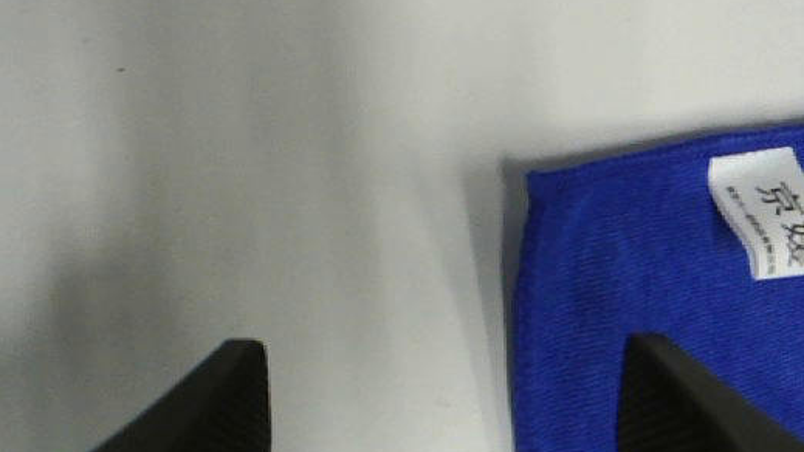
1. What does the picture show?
A blue cloth with a white label lies on a pale surface, with two dark gripper fingertips at the bottom edge.
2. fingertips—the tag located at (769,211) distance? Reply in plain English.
That's about 4.3 inches.
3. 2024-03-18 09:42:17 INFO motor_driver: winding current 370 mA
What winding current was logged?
The logged winding current was 370 mA.
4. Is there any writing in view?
Yes, there is.
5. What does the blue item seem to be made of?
It seems to be made of soft fabric, like towelling.
